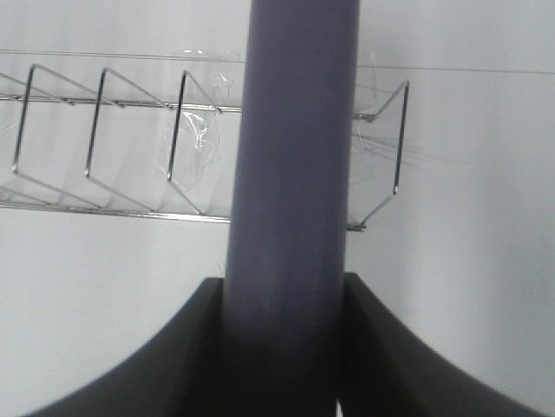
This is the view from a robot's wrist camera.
[request] At what distance from the camera does pixel <528, 373> appear? No need to be exact. Tell me briefly.
[reply] The distance from the camera to pixel <528, 373> is 0.30 m.
[request] At what distance from the camera does pixel <444, 255> appear? No need to be exact. Tell me briefly.
[reply] The distance from the camera to pixel <444, 255> is 0.31 m.
[request] At what distance from the camera does pixel <538, 388> appear? No need to be exact. Tell me briefly.
[reply] The distance from the camera to pixel <538, 388> is 0.30 m.
[request] At what distance from the camera does pixel <9, 45> appear? No need to be exact. Tell me briefly.
[reply] The distance from the camera to pixel <9, 45> is 0.35 m.
[request] At what distance from the camera does pixel <22, 166> appear? No need to be exact. Tell me briefly.
[reply] The distance from the camera to pixel <22, 166> is 0.33 m.
[request] At what distance from the camera does pixel <503, 157> appear? No need to be exact. Tell me briefly.
[reply] The distance from the camera to pixel <503, 157> is 0.32 m.
[request] Measure how far pixel <22, 166> and pixel <479, 129> are from each other. No need to be exact. Tell me briefly.
[reply] As the crow flies, pixel <22, 166> to pixel <479, 129> is 0.34 m.
[request] How far is pixel <479, 129> from where the picture was taken? No need to be exact. Tell me briefly.
[reply] The distance from the camera to pixel <479, 129> is 0.32 m.
